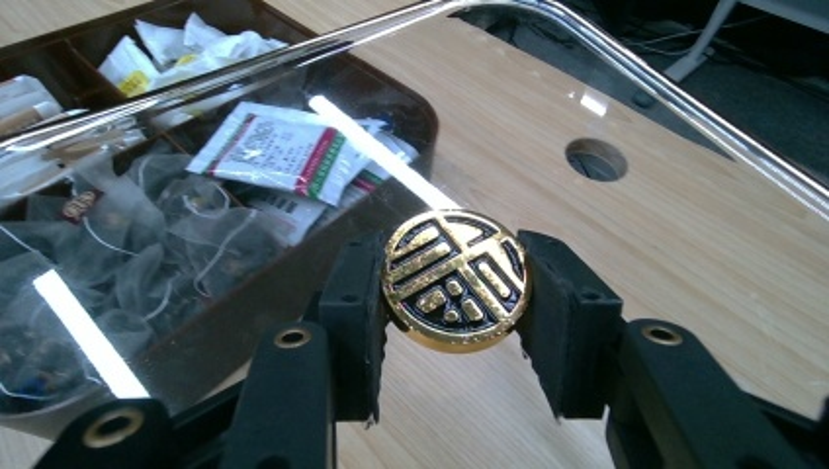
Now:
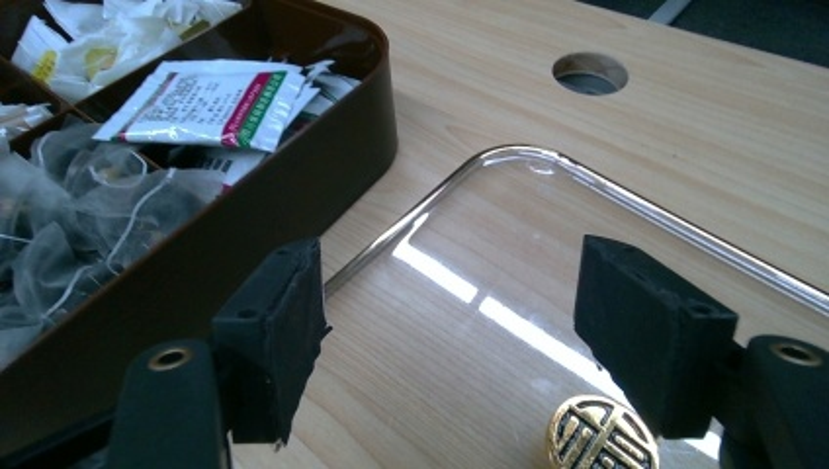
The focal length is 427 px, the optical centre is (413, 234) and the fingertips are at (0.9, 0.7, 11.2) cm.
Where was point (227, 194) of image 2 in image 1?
[304, 243]
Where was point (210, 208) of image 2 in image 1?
[291, 250]
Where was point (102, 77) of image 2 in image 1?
[189, 108]
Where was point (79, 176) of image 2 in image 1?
[171, 201]
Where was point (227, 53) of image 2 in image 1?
[297, 102]
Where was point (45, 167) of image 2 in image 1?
[144, 188]
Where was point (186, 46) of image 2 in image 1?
[262, 90]
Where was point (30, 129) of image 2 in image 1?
[127, 148]
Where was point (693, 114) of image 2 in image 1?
[675, 212]
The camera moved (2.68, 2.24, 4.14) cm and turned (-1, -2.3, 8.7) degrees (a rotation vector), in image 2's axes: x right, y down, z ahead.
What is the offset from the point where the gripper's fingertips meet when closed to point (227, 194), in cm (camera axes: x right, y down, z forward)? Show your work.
In image 1: (304, 243)
Lens distortion: small
Without the rotation = (304, 243) rotated by (1, 2.3, -8.7) degrees = (324, 250)
Parallax in x = 324 − 227 = 97 px
Pixels from centre = 324 − 413 = -89 px
Depth = (focal length × move right − pixels from centre × move ahead) ÷ parallax = (427 × 2.68 − (-89) × 4.14) ÷ 97 = (1144.36 − (-368.46)) ÷ 97 = 1512.82 ÷ 97 = 15.6 cm
Right of the camera = (x − centre x) × depth ÷ focal length = (227 − 413) × 15.6 ÷ 427 = -6.8 cm
Down from the camera = (y − centre y) × depth ÷ focal length = (194 − 234) × 15.6 ÷ 427 = -1.5 cm
Offset = (right, down, depth) − fingertips = (-6.8, -1.5, 15.6) − (0.9, 0.7, 11.2) = (-7.7, -2.2, 4.4) cm
Would the fingertips close on that exact spot? no
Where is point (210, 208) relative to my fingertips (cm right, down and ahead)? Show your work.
In image 1: (291, 250)
Lens distortion: small
Without the rotation = (291, 250) rotated by (1, 2.3, -8.7) degrees = (313, 259)
Parallax in x = 313 − 210 = 103 px
Pixels from centre = 313 − 413 = -100 px
Depth = (focal length × move right − pixels from centre × move ahead) ÷ parallax = (427 × 2.68 − (-100) × 4.14) ÷ 103 = (1144.36 − (-414)) ÷ 103 = 1558.36 ÷ 103 = 15.1 cm
Right of the camera = (x − centre x) × depth ÷ focal length = (210 − 413) × 15.1 ÷ 427 = -7.2 cm
Down from the camera = (y − centre y) × depth ÷ focal length = (208 − 234) × 15.1 ÷ 427 = -0.9 cm
Offset = (right, down, depth) − fingertips = (-7.2, -0.9, 15.1) − (0.9, 0.7, 11.2) = (-8.1, -1.6, 3.9) cm
Would the fingertips close on that exact spot? no
